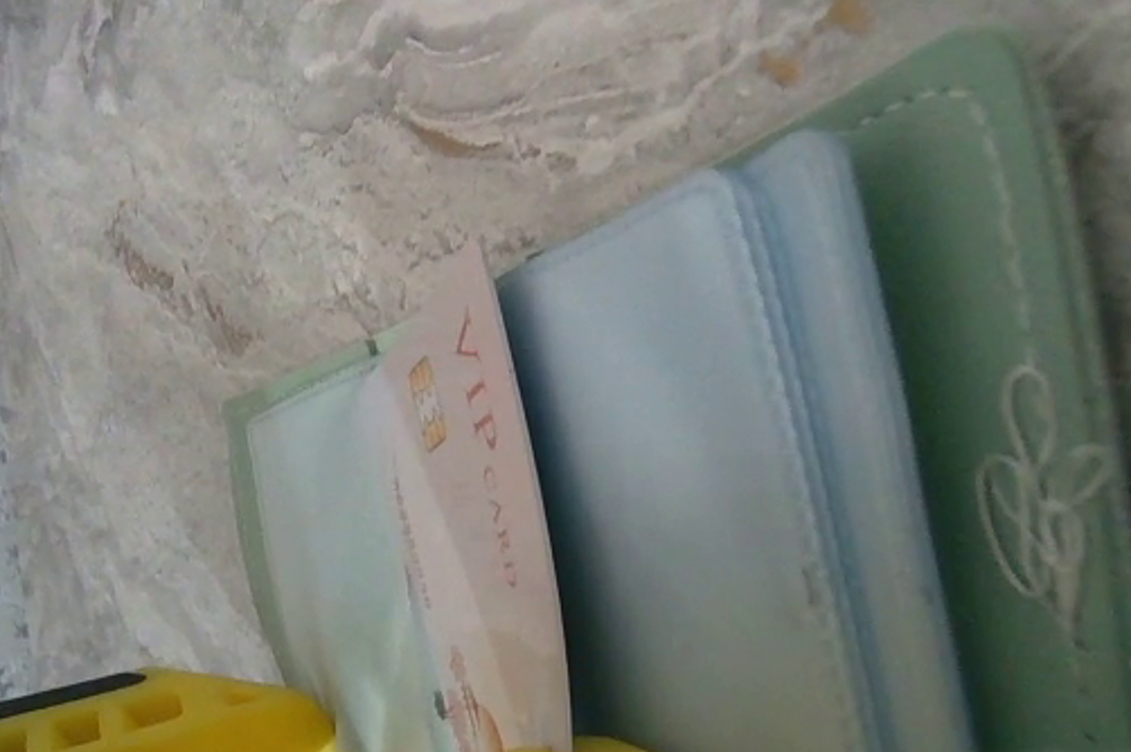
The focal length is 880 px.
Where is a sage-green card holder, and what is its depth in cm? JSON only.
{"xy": [949, 136], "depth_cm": 6.5}
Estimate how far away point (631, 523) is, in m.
0.093
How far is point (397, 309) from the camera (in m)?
0.137
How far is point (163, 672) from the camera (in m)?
0.170
